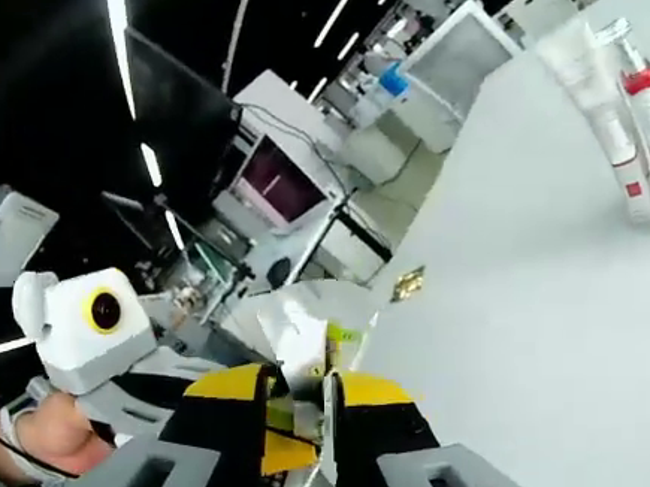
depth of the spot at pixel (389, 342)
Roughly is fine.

I'd estimate 43 cm.

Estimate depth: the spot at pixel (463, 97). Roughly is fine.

Close to 106 cm.

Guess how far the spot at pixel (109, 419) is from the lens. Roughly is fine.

The depth is 11 cm.

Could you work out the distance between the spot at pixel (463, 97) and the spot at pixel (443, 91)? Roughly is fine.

Best guess: 9 cm.

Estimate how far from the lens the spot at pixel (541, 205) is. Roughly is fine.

I'd say 34 cm.

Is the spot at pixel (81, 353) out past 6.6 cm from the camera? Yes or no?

yes

